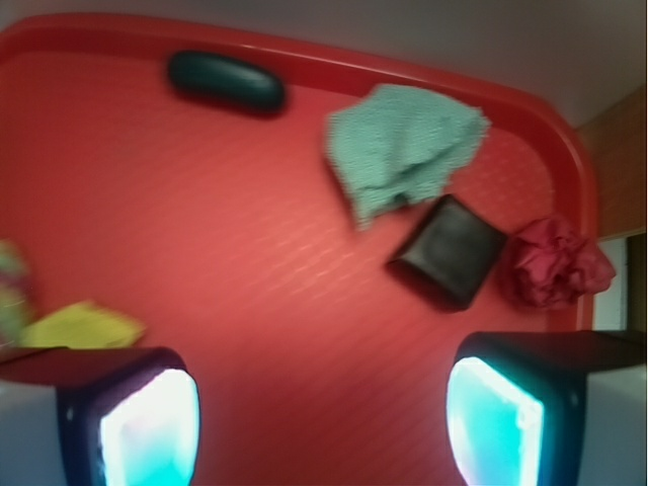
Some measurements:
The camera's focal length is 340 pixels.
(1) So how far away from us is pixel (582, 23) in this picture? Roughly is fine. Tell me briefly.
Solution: In camera coordinates, pixel (582, 23) has a depth of 14 cm.
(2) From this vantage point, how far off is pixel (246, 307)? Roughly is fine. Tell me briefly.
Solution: The z-distance from the camera to pixel (246, 307) is 17 cm.
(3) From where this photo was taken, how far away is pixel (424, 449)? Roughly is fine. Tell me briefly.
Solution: From the lens, pixel (424, 449) is about 16 cm away.
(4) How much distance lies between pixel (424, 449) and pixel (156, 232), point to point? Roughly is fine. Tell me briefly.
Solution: Measured point to point, pixel (424, 449) and pixel (156, 232) are 18 cm apart.
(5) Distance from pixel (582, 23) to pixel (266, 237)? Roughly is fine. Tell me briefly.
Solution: The actual distance between pixel (266, 237) and pixel (582, 23) is close to 18 cm.
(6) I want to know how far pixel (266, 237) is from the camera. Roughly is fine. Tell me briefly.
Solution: Seen from the camera, pixel (266, 237) lies at a depth of 18 cm.
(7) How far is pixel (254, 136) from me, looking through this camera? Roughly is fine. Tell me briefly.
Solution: The depth of pixel (254, 136) is 18 cm.
